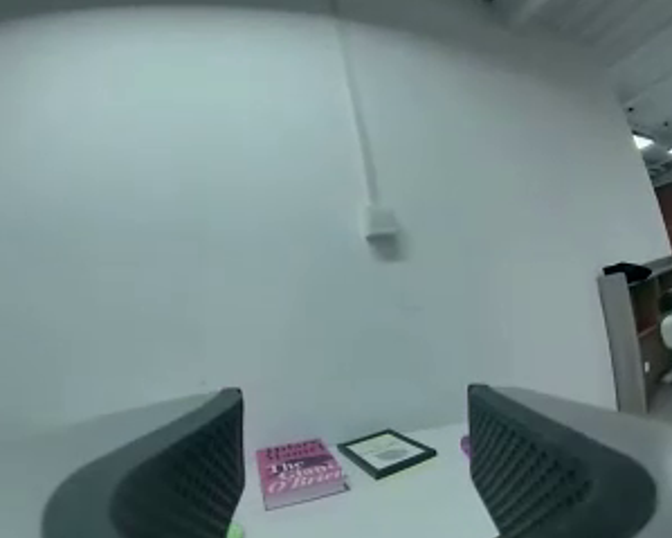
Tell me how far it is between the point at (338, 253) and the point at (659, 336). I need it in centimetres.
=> 163.0
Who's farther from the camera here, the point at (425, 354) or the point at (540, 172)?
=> point at (540, 172)
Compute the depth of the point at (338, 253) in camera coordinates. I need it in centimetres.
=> 90.0
